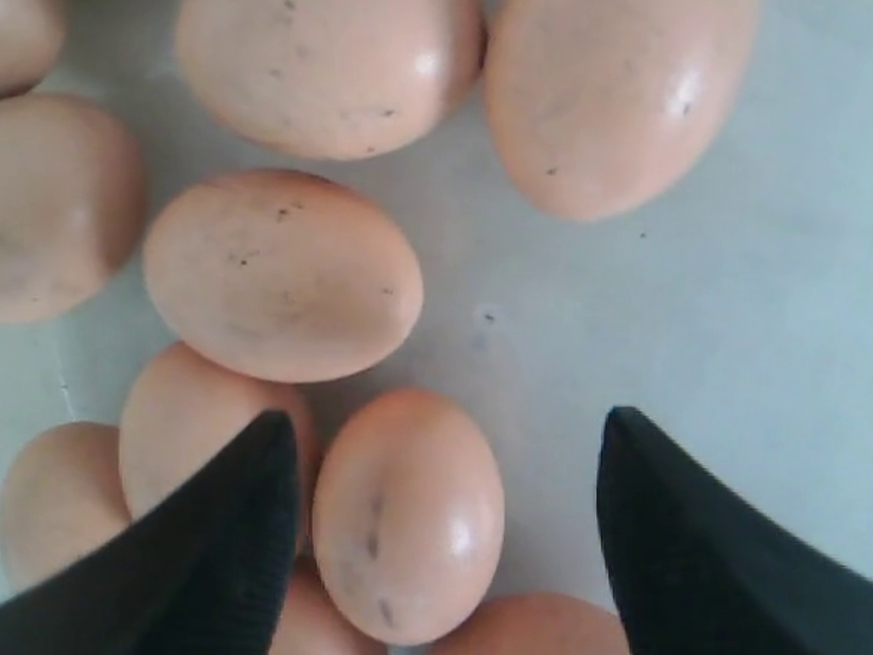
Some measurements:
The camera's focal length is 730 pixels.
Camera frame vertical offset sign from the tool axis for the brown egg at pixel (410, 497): down
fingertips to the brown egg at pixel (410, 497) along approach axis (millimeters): 16
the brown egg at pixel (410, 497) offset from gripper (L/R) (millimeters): 7 left
